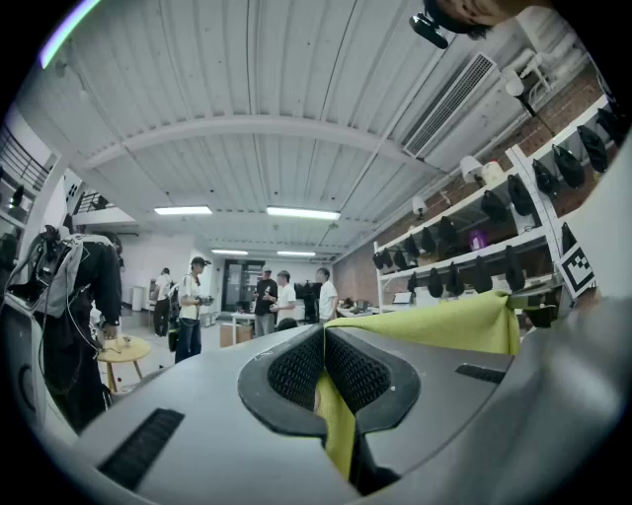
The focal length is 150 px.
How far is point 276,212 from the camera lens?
7.586 ft

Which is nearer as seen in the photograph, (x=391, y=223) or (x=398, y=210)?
(x=398, y=210)

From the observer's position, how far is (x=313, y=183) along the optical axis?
2.235 m

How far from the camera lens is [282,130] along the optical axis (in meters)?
1.177

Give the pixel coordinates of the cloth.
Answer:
[434, 324]

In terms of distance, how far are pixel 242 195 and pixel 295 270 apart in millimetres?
3699

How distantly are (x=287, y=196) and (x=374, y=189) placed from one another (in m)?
1.505

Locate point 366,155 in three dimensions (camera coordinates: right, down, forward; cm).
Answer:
(60.0, -124.7, 169.1)

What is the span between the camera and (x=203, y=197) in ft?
7.562

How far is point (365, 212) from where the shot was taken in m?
3.064

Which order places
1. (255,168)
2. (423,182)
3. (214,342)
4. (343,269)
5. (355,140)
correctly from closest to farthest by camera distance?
(355,140), (255,168), (423,182), (214,342), (343,269)

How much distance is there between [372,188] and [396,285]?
179.1 cm

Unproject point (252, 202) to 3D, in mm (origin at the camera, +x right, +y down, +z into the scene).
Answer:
(-1288, -936, 2628)

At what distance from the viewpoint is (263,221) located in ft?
10.620

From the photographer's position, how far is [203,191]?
2159 mm

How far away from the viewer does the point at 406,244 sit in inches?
58.34

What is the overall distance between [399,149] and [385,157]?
298mm

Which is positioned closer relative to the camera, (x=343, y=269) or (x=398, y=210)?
(x=398, y=210)
